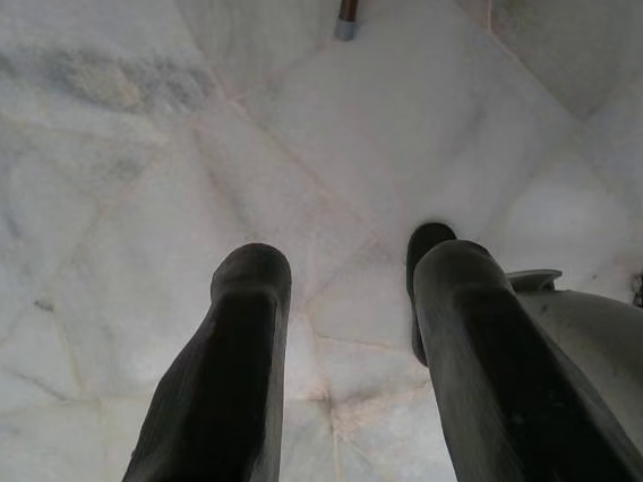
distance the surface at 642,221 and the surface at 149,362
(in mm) Roughly 681 mm.
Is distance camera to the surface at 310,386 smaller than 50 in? yes
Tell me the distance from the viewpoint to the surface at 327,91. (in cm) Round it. 59 cm from the camera.
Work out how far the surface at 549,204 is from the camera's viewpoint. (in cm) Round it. The camera is 58 cm from the surface at 549,204.
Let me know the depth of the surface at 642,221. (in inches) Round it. Roughly 22 in from the viewpoint.
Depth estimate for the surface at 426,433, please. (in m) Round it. It's roughly 0.62 m from the lens.
